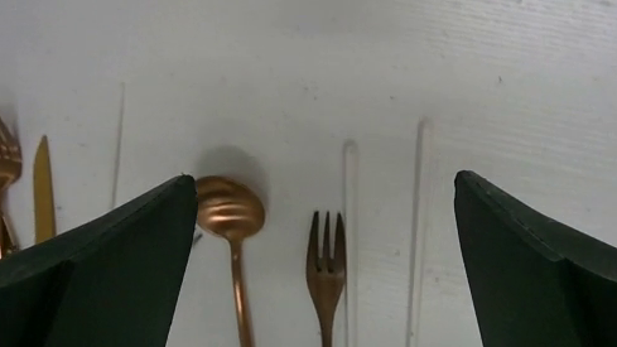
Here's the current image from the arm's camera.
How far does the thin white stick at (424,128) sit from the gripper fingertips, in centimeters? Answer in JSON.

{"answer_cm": 14.7}

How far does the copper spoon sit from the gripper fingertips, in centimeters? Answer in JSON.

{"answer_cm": 15.8}

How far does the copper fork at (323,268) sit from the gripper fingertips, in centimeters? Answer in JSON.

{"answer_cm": 16.5}

